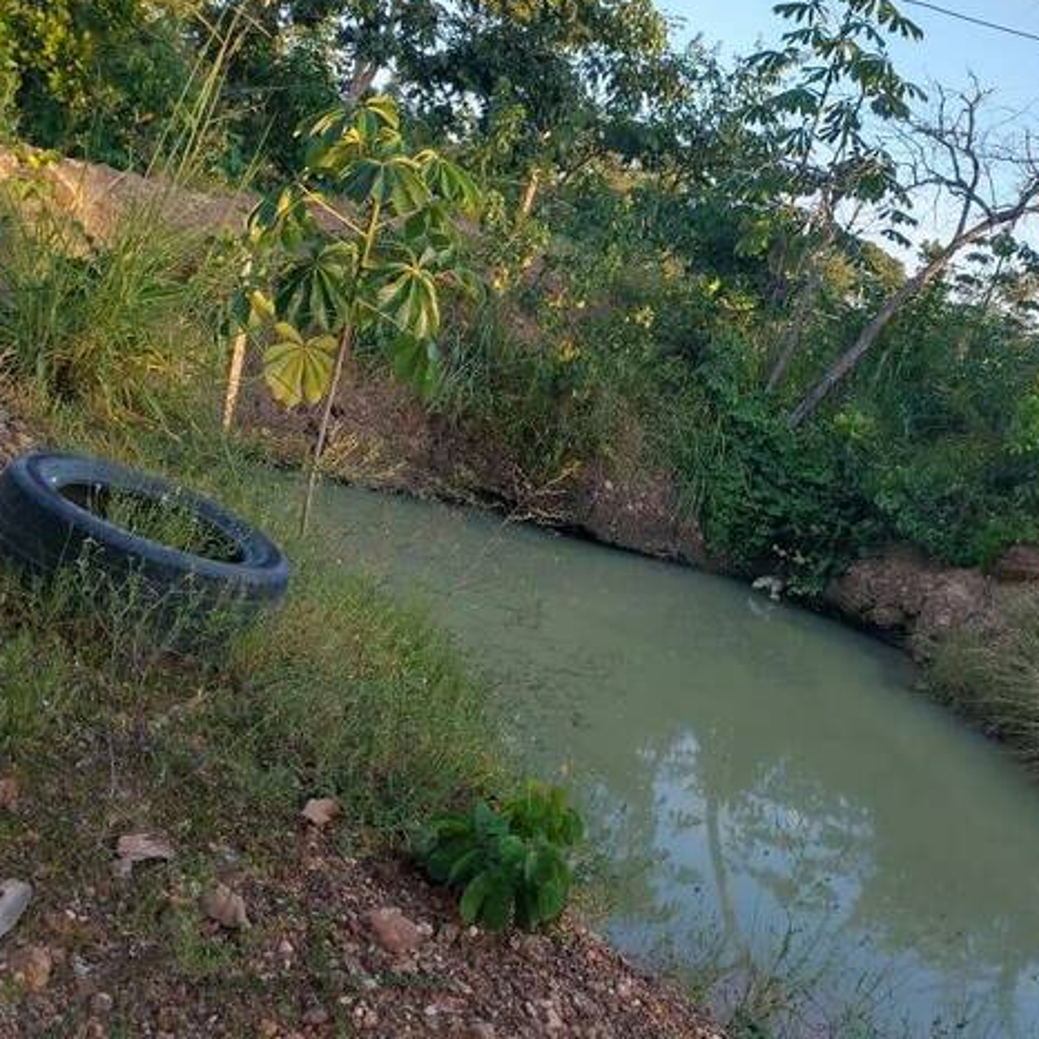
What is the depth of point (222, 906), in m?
2.936
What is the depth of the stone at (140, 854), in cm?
297.5
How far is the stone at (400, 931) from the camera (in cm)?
315.6
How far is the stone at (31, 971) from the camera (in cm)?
255.7
